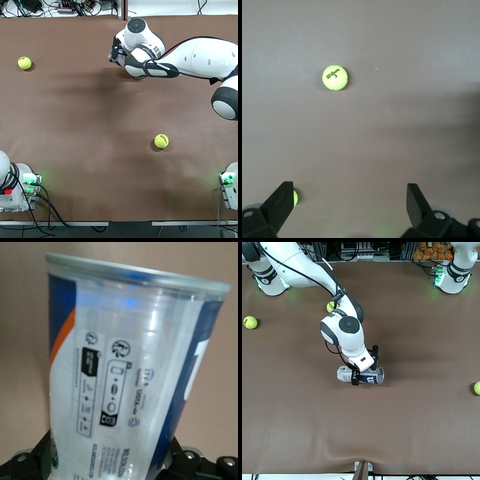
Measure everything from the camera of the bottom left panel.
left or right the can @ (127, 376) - right
